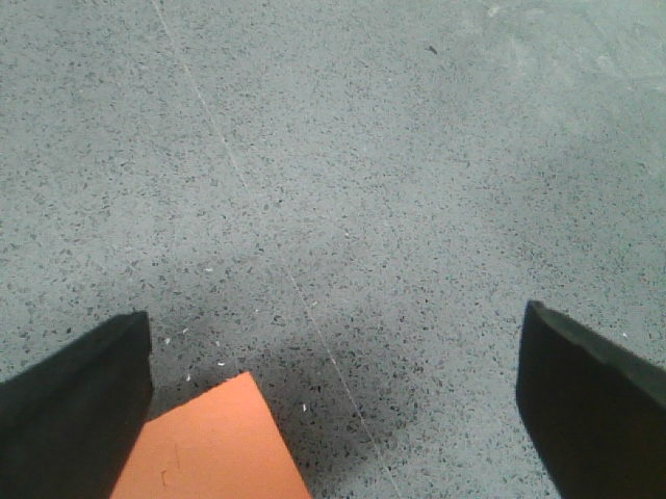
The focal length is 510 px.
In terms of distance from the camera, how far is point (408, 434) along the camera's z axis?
0.254 meters

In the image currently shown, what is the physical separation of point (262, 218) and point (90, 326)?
10.4cm

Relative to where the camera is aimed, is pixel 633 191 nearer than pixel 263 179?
No

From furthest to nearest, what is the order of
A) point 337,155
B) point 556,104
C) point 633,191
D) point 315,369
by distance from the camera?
1. point 556,104
2. point 633,191
3. point 337,155
4. point 315,369

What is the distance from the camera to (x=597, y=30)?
1.744 feet

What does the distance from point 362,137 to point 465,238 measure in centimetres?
9.7

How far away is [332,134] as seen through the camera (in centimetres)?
34.3

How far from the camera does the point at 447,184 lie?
1.157ft

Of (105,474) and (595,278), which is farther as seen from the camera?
(595,278)

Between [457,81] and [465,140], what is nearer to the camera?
[465,140]

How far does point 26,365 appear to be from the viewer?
218 mm

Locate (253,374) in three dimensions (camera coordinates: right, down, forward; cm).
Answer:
(-3.9, 7.1, 24.6)

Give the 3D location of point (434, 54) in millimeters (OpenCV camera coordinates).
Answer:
(83, -142, 424)

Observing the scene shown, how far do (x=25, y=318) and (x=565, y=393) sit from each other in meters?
0.226

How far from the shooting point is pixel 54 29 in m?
0.314

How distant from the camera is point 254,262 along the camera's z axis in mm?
276

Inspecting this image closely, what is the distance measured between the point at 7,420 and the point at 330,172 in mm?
274

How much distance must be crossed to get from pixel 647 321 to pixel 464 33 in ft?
0.905

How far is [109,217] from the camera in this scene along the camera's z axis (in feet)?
0.866

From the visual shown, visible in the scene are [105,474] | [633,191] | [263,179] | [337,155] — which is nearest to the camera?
[105,474]

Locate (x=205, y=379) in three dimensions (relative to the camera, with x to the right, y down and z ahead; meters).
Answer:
(-0.059, 0.071, 0.238)

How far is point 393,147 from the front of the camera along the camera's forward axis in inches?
13.99

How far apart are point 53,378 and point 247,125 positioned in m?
0.267
